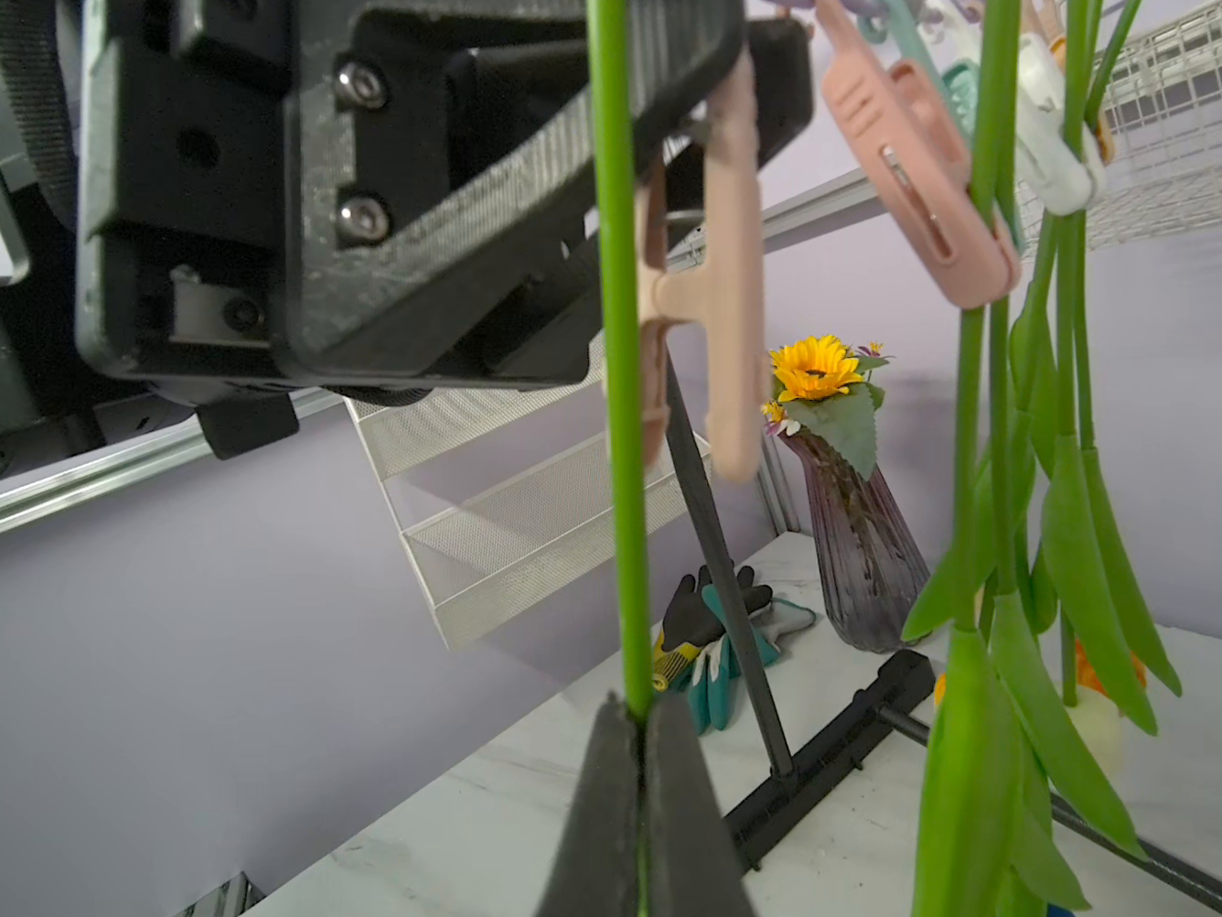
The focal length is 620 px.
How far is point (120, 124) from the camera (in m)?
0.092
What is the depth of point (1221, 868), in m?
0.325
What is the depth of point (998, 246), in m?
0.122
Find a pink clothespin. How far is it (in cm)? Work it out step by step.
Pixel: (888, 110)
Opposite edges: (857, 159), (946, 109)
Span in pixels = sqrt((946 - 857)^2 + (159 - 109)^2) = 102 px
True span: about 2.1 cm
Depth = focal length * true span / span in pixels = 620 * 2.1 / 102 = 12.8 cm
